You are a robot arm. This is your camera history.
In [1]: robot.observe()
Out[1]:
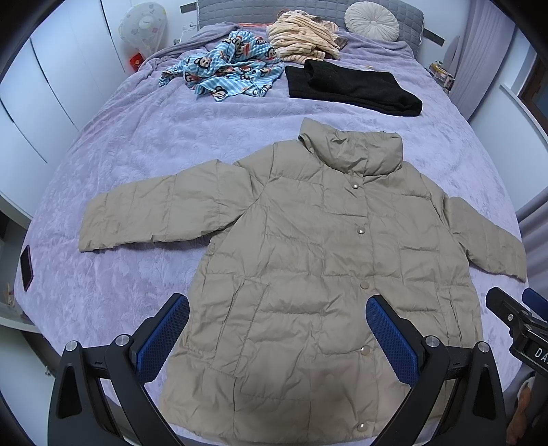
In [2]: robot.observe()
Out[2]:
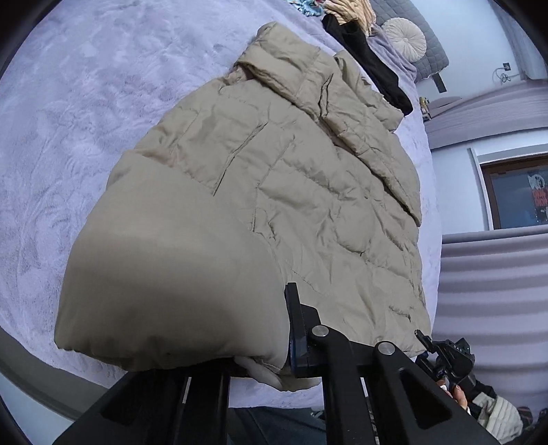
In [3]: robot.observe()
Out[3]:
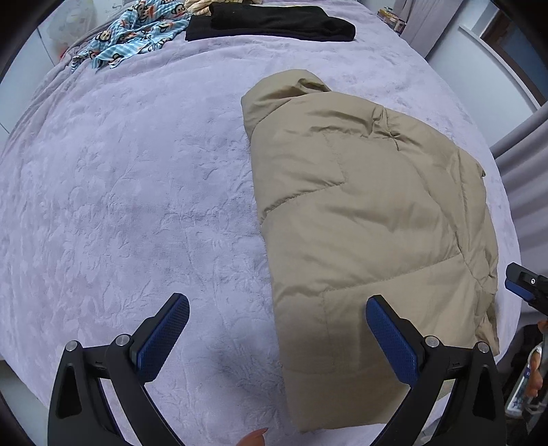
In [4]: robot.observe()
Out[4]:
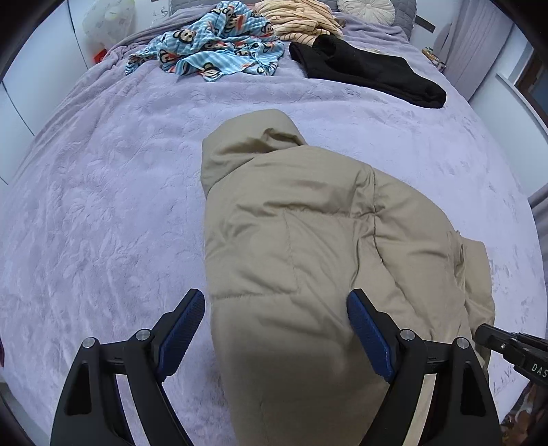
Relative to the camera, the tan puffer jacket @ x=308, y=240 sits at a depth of 12.5 centimetres.
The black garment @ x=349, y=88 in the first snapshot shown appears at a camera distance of 54.1 centimetres.
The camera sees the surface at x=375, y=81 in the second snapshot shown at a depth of 57.1 centimetres.
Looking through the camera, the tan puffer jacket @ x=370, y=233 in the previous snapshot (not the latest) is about 12.6 centimetres away.
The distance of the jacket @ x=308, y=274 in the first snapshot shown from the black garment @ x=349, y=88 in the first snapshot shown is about 61.8 centimetres.
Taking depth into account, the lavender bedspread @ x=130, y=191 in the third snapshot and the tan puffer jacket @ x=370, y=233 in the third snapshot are 28.4 centimetres apart.
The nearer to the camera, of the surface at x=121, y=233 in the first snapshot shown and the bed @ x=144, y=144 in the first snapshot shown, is the surface at x=121, y=233 in the first snapshot shown.
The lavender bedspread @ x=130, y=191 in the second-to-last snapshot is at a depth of 23.2 centimetres.
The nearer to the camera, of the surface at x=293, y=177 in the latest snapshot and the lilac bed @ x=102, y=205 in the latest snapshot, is the surface at x=293, y=177 in the latest snapshot.
